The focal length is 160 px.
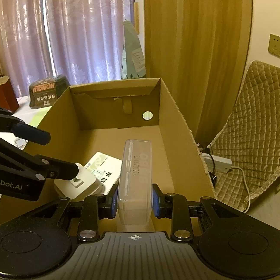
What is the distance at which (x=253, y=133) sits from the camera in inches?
21.04

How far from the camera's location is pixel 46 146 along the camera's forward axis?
228mm

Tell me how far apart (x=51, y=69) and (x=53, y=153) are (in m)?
1.471

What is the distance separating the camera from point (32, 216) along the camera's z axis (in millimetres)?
61

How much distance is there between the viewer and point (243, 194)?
1.753 ft

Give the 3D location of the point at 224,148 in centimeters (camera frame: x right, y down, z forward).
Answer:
(42.0, 3.8, 72.9)

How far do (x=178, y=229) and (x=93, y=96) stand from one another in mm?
340

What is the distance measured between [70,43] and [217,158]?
1.485m

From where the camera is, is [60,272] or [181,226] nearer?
[60,272]

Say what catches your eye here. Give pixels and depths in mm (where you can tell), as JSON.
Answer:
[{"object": "clear plastic case", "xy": [135, 183]}, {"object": "power strip", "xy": [217, 162], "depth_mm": 657}]

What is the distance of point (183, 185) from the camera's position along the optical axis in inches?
8.43

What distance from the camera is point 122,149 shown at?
0.352 metres

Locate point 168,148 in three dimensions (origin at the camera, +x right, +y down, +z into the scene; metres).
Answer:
(0.055, 0.015, 0.311)

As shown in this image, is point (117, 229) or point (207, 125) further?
point (207, 125)

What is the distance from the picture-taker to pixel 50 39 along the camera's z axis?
43.89 inches

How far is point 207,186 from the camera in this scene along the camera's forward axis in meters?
0.132

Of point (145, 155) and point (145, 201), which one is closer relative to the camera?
point (145, 201)

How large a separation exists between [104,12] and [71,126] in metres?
1.279
